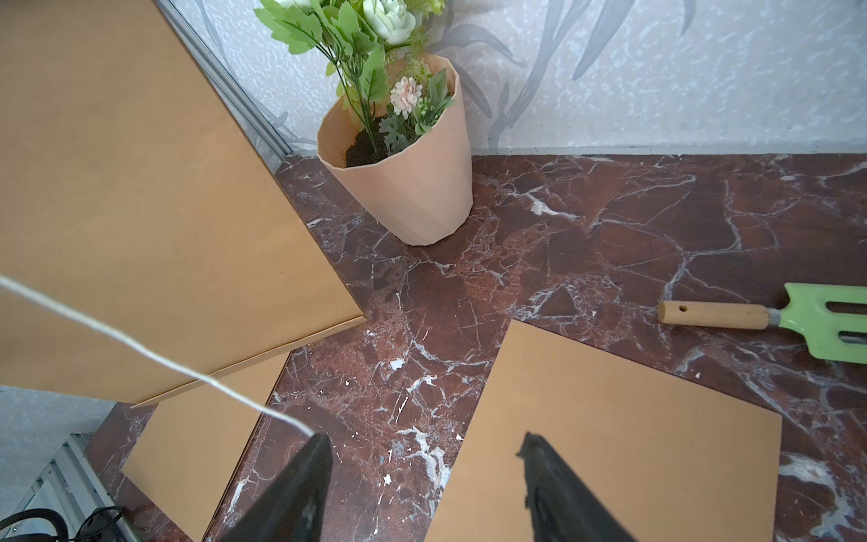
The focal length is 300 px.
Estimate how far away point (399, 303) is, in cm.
46.2
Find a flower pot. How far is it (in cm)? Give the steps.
Pixel: (413, 189)
Opposite edges: (348, 191), (466, 129)
Span in the image = √((466 − 348)² + (191 − 129)²) = 133 px
Actual span ≈ 16.4 cm
Distance = focal length × actual span / span in the image = 300 × 16.4 / 133 = 37.0 cm
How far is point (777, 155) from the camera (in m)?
0.366
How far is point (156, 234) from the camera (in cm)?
16.2
